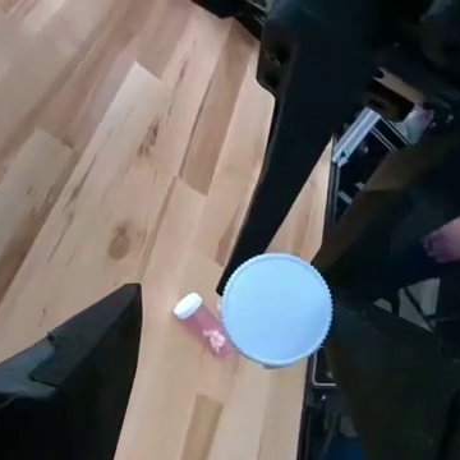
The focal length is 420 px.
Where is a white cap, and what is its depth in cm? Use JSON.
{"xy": [276, 300], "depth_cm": 9.6}
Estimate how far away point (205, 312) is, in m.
0.395
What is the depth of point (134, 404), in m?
0.332
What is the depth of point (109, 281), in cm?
35.1
